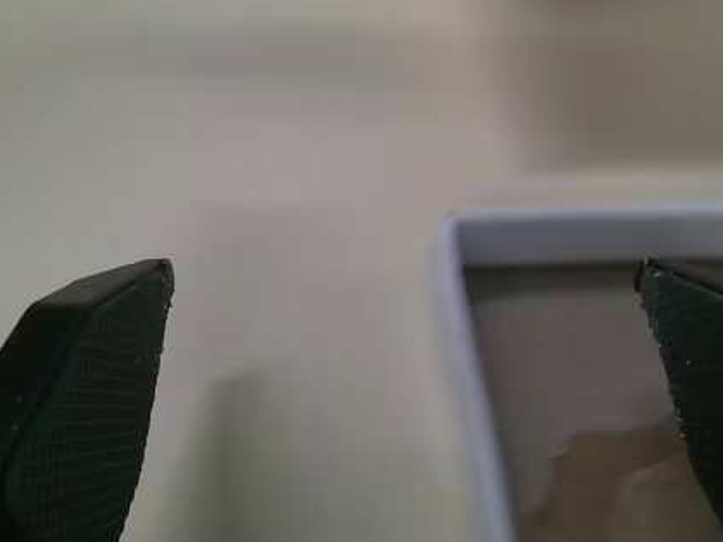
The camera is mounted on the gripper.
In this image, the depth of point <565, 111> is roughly 15.2 centimetres.
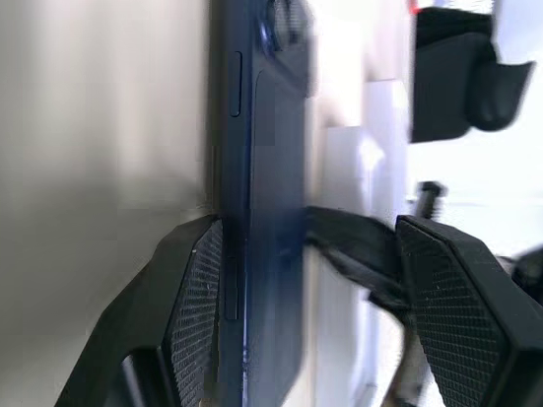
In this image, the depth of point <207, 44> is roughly 10.7 centimetres.
